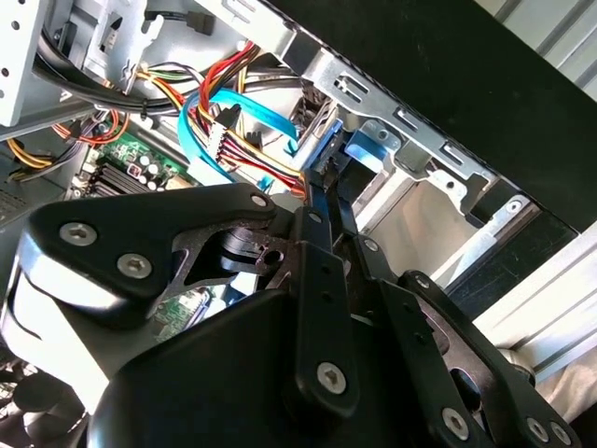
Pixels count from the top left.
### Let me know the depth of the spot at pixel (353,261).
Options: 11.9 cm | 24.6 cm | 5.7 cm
11.9 cm

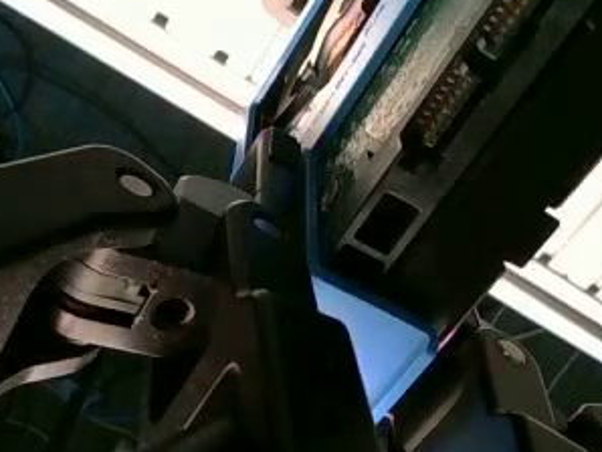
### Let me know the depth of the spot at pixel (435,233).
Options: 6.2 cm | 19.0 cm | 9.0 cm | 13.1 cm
13.1 cm

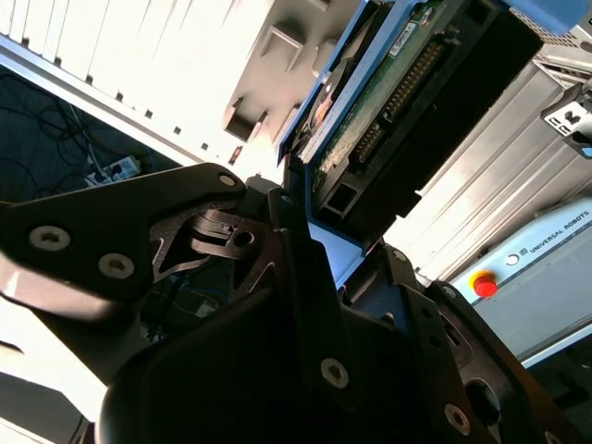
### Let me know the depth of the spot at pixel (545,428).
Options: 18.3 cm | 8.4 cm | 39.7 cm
8.4 cm

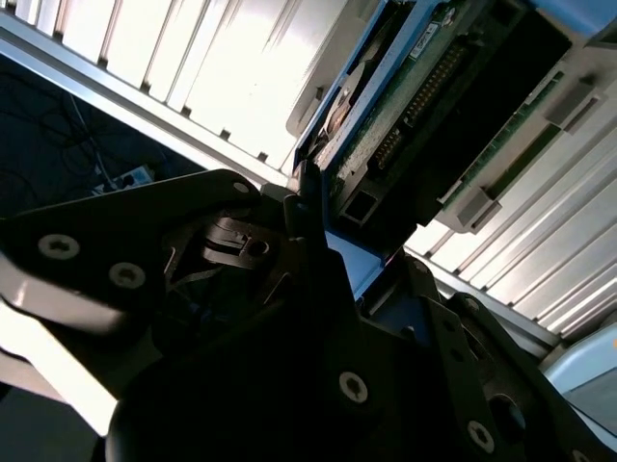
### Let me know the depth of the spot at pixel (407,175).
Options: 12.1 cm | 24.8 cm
12.1 cm

